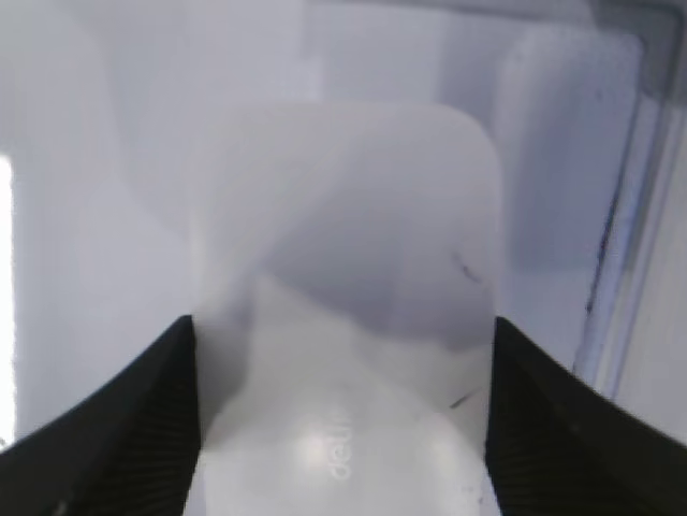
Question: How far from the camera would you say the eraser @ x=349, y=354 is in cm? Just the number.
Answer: 10

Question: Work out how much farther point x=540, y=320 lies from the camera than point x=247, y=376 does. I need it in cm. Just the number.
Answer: 12

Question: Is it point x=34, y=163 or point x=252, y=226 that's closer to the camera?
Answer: point x=252, y=226

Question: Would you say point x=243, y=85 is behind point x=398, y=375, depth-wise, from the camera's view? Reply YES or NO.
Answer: YES

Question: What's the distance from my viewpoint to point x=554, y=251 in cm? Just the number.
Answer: 22

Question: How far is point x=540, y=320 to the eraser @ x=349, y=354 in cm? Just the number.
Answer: 15

